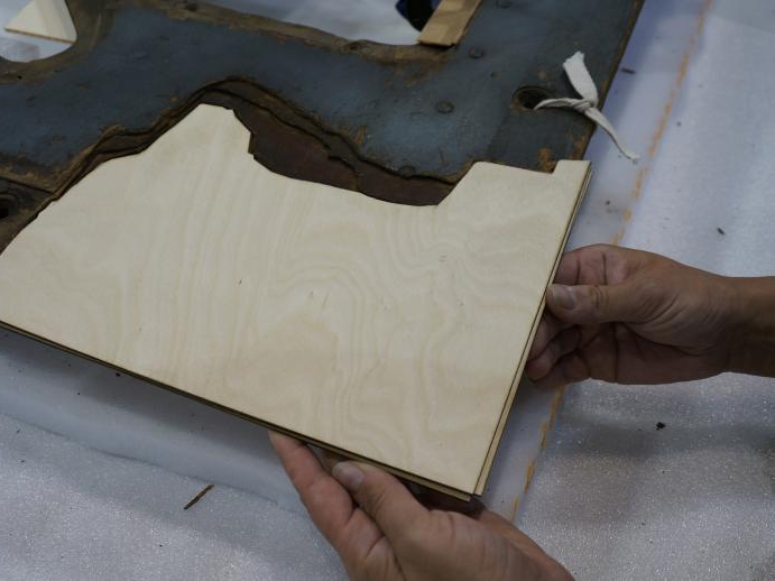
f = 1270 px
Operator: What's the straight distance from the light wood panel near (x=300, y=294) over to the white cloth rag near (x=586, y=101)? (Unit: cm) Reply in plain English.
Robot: 33.5 centimetres or so.
